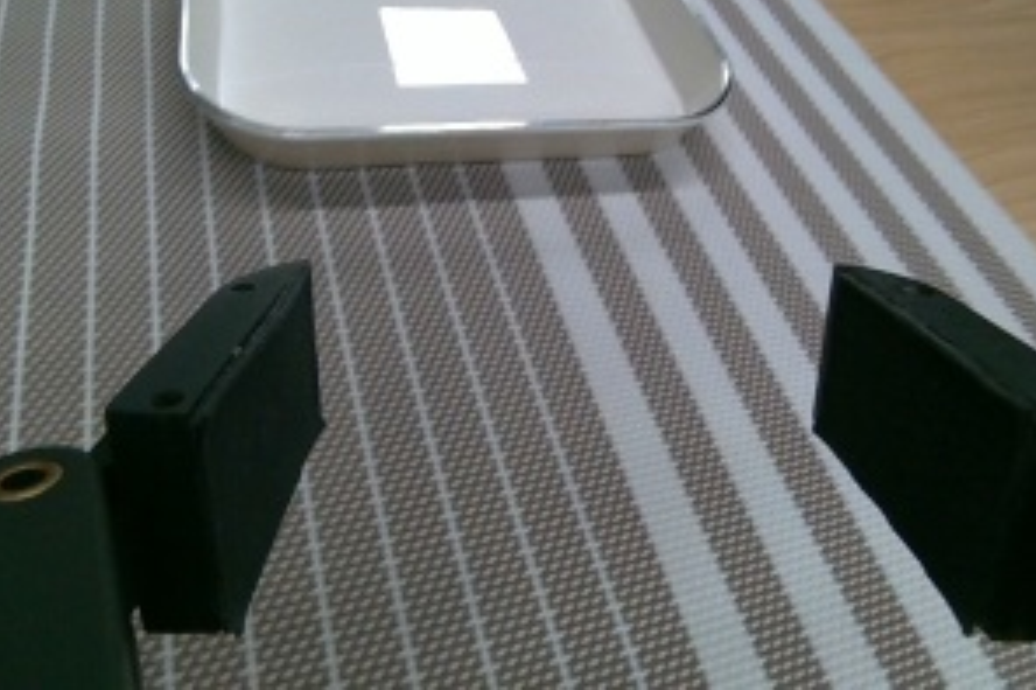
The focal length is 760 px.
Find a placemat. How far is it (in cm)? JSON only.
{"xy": [579, 516], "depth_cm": 15.0}
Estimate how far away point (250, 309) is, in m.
0.082
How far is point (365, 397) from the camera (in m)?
0.158
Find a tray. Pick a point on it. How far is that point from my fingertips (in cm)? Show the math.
Where the fingertips would meet: at (568, 320), depth ≈ 11.4 cm
Tray: at (439, 15), depth ≈ 24.4 cm
Ahead = object depth - fingertip depth = 24.4 - 11.4 = 13.0 cm
Right of the fingertips ≈ -3.1 cm
Down from the fingertips ≈ -8.9 cm
Straight-line distance = √(ahead² + right² + down²) = √(13.0² + (-3.1)² + (-8.9)²) = 16.1 cm
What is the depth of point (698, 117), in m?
0.205
